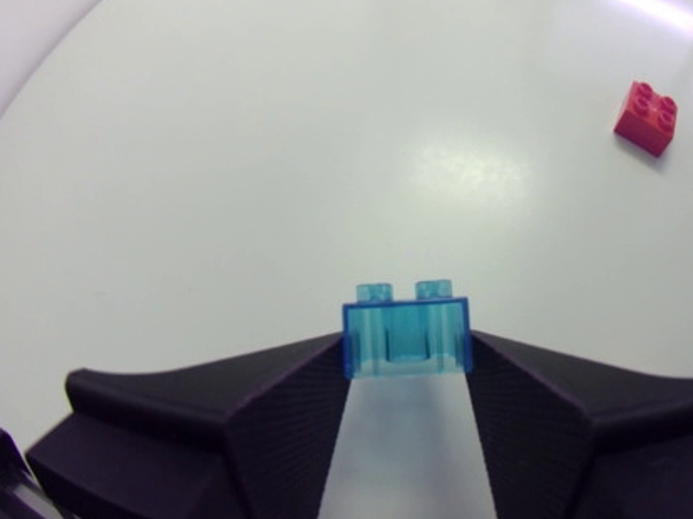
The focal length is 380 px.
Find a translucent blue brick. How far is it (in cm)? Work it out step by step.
Pixel: (407, 339)
Opposite edges: (344, 331), (467, 325)
Span in the image = sqrt((467 - 344)**2 + (331 - 325)**2) = 123 px
True span ~ 3.1 cm
Distance = focal length * true span / span in the image = 380 * 3.1 / 123 = 9.6 cm
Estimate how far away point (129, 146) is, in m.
0.20
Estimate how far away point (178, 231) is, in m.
0.17
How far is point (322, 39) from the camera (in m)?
0.22
